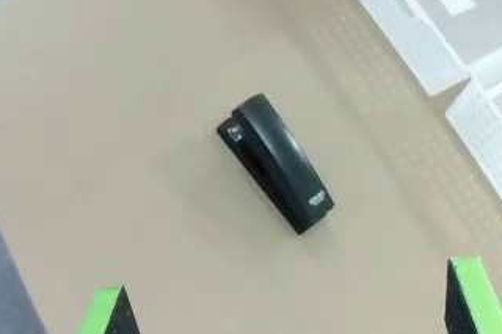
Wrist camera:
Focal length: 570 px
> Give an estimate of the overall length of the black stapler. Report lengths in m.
0.110 metres
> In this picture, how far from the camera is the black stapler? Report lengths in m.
0.451 metres
